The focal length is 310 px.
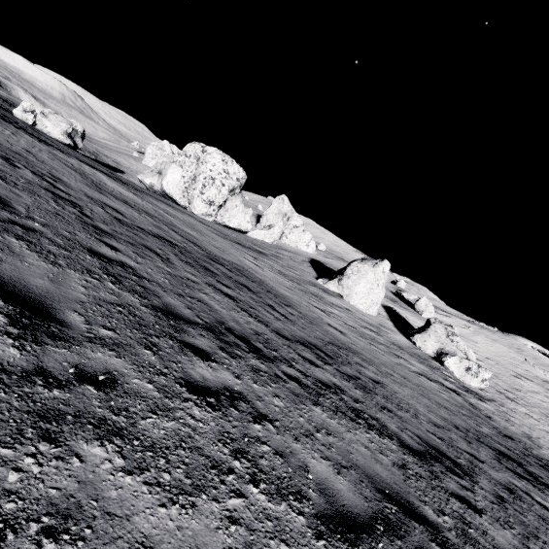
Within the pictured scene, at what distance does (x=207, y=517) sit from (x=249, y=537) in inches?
15.6

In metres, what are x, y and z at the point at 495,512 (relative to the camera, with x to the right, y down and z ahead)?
(4.43, 4.80, 6.31)

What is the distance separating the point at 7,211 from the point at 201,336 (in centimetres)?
437

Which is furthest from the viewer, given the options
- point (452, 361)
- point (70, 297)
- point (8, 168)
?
point (452, 361)

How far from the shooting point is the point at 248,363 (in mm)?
5716

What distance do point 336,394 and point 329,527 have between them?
13.5 feet

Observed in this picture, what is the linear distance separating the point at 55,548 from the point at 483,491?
867cm

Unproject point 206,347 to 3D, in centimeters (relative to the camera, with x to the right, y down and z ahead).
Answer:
(-118, 127, 530)

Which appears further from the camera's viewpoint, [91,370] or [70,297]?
[70,297]

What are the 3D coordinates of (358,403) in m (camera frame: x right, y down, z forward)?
(1.99, 3.11, 7.45)

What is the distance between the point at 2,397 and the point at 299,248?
158ft

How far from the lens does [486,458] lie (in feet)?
32.2

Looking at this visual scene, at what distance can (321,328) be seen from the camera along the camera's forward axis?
1359cm

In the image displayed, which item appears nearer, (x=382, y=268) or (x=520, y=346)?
(x=382, y=268)

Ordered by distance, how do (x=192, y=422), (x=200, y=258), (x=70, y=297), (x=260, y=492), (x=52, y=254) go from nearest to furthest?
(x=260, y=492), (x=192, y=422), (x=70, y=297), (x=52, y=254), (x=200, y=258)

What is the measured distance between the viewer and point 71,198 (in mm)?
9470

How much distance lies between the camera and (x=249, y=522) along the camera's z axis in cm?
261

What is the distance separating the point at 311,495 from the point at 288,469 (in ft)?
1.15

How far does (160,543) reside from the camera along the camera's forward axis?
2026 millimetres

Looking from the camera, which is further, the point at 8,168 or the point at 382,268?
the point at 382,268

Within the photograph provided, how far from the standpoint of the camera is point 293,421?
4.75 m

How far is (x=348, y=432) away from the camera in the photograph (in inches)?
220

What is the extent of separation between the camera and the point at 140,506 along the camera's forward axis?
2166mm
